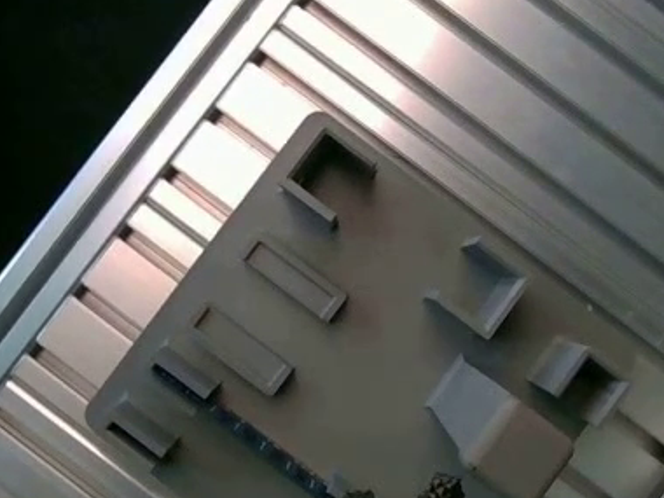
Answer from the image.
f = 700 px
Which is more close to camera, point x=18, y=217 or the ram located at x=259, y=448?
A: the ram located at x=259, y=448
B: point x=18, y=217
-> A
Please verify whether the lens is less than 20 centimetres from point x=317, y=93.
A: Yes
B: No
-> B
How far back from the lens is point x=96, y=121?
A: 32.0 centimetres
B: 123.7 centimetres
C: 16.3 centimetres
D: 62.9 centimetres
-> B
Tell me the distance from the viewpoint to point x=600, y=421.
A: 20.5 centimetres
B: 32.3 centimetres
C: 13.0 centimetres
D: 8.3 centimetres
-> B
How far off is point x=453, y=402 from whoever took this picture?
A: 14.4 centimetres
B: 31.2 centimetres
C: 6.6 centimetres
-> B
